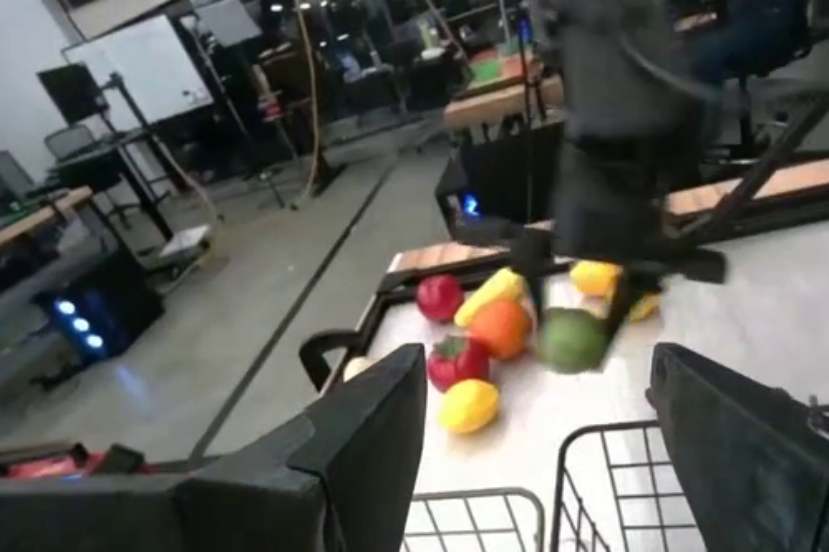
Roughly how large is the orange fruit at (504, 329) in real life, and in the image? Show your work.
Physical size ~ 6.7 cm
Endpoints: (483, 309), (524, 347)
Apparent size = sqrt((524 - 483)**2 + (347 - 309)**2) = 56 px
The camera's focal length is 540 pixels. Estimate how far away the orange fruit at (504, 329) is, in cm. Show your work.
Depth = focal length * physical size / apparent size = 540 * 6.7 / 56 = 64.6 cm
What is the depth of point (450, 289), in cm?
75.8
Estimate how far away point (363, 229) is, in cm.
372.1
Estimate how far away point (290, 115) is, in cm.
454.5
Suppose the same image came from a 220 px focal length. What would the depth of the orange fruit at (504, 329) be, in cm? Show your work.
Depth = focal length * physical size / apparent size = 220 * 6.7 / 56 = 26.3 cm
